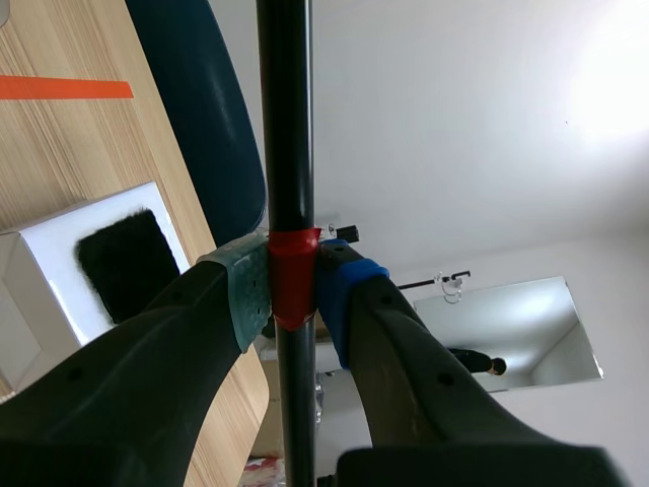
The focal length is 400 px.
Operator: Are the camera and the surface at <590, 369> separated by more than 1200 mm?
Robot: Yes.
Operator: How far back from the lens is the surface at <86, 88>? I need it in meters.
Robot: Looks like 0.421 m.
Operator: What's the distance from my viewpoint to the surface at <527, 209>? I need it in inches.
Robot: Depth: 87.7 in.
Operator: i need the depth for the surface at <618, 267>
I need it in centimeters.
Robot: The depth is 244.6 cm.
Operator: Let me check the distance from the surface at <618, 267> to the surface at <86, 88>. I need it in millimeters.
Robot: About 2903 mm apart.
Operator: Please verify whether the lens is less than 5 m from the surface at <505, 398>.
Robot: Yes.
